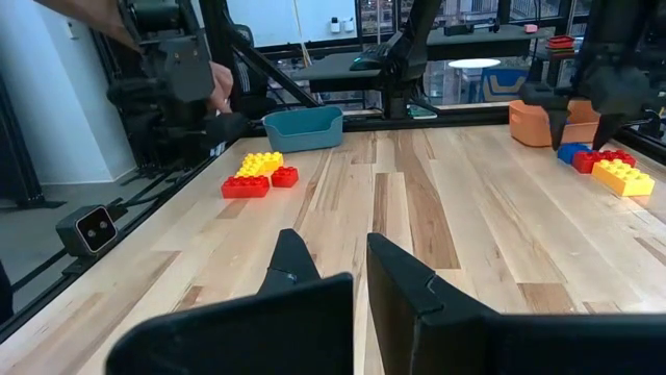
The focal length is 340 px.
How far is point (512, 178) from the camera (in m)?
0.481
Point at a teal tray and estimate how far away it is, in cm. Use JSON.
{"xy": [315, 121], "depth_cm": 72.1}
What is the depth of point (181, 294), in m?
0.328
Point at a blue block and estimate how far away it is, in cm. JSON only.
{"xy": [567, 150], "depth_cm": 51.4}
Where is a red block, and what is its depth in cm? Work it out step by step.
Position in the image: (285, 176)
Edges: (272, 177), (298, 177)
Size in the image = 298 - 272 = 26 px
True size ~ 4.0 cm
Distance from the camera = focal length * true size / size in the image = 340 * 4.0 / 26 = 52.3 cm
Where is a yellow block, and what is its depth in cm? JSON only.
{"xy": [630, 182], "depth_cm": 40.8}
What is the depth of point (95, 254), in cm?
38.4
